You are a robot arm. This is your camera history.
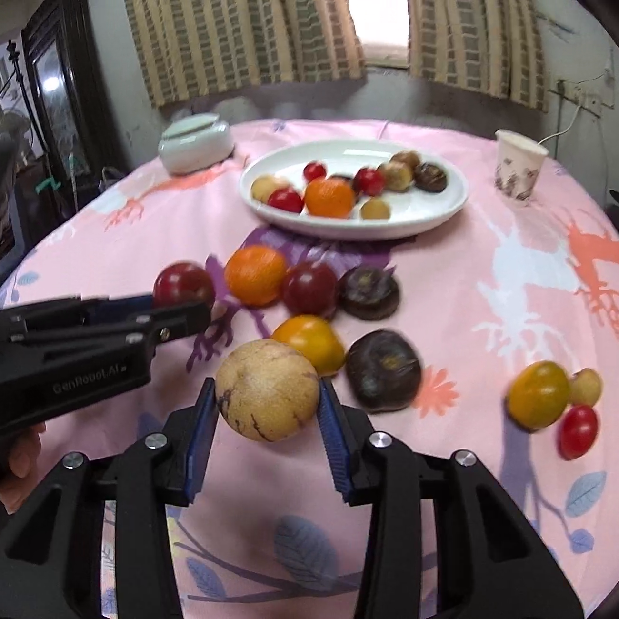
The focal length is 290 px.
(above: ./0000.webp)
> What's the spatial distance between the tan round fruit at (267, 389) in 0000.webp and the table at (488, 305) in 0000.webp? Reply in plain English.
They're about 18.1 centimetres apart.
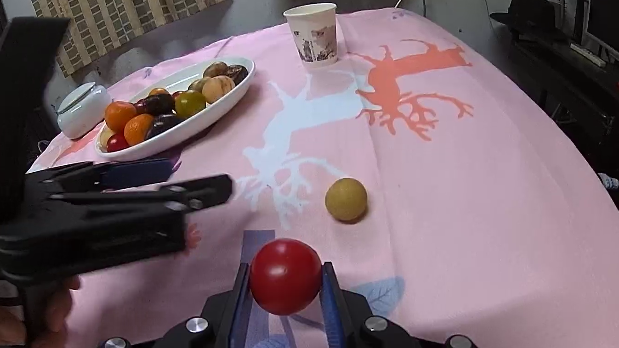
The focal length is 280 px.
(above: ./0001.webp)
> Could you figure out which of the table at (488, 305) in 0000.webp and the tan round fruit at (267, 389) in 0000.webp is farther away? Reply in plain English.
The table is further away.
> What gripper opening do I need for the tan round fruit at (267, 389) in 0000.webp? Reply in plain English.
I'd say 4.1 centimetres.
